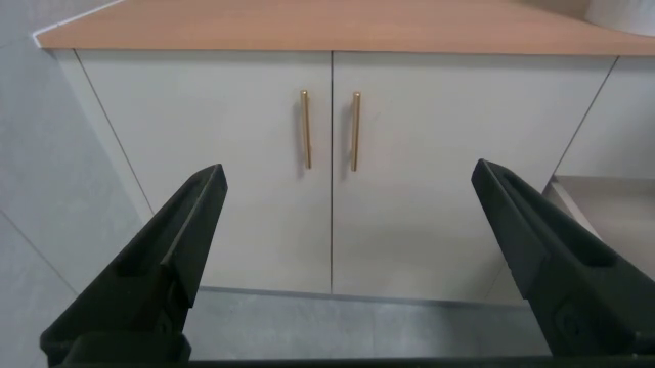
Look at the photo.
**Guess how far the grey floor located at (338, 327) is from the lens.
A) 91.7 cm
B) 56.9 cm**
A

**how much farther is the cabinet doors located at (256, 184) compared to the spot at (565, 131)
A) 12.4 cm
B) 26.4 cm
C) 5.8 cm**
A

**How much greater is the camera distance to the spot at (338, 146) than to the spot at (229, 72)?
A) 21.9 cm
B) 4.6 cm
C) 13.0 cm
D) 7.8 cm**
D

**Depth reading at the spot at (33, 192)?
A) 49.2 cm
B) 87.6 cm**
A

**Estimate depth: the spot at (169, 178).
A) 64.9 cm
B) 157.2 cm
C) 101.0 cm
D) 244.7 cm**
A

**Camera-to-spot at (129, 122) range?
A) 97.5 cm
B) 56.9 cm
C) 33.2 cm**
B

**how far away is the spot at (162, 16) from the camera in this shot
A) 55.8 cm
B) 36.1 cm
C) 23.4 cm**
A

